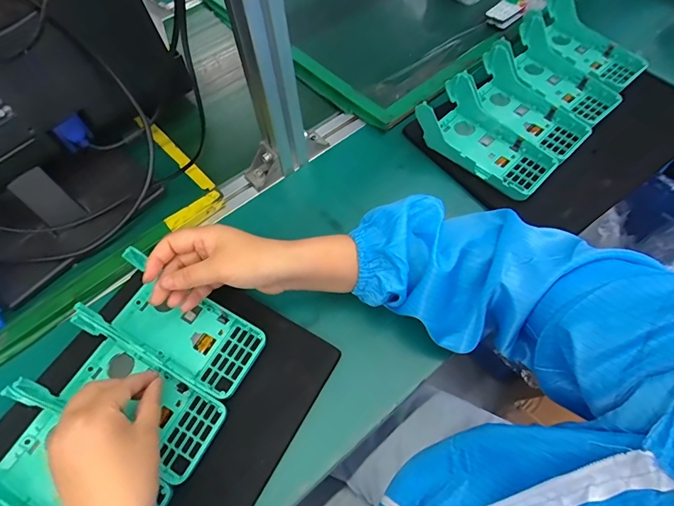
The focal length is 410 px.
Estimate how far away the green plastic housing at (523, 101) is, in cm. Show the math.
Endpoints: (483, 56), (574, 151)
True span ≈ 16.9 cm
Span in pixels = √((574 - 483)² + (151 - 56)²) = 132 px
Depth = focal length · true span / span in pixels = 410 · 16.9 / 132 = 52.5 cm
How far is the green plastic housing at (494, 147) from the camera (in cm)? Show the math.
Endpoints: (416, 106), (542, 183)
True span ≈ 18.4 cm
Span in pixels = √((542 - 416)² + (183 - 106)²) = 148 px
Depth = focal length · true span / span in pixels = 410 · 18.4 / 148 = 51.0 cm
